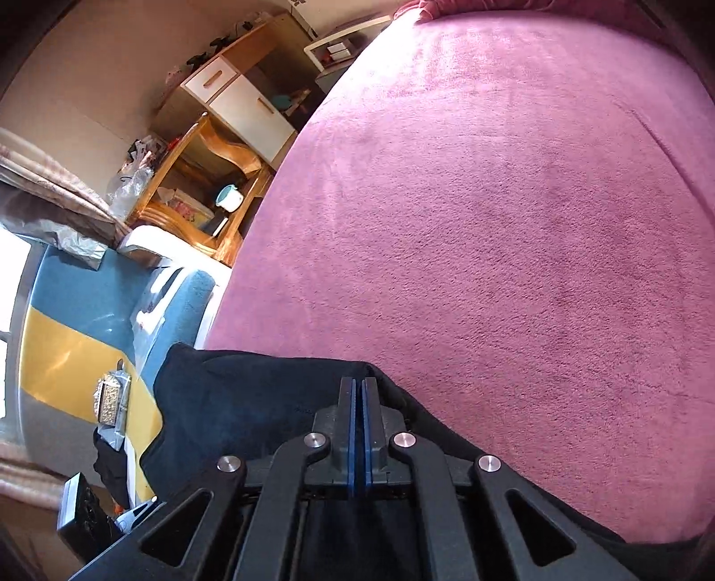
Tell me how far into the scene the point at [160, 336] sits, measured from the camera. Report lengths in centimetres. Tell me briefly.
Looks like 62.9 cm.
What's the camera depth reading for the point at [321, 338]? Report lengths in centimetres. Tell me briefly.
Roughly 18.0 cm from the viewpoint.
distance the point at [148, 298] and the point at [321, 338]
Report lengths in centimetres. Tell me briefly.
Estimated: 99.6 cm.
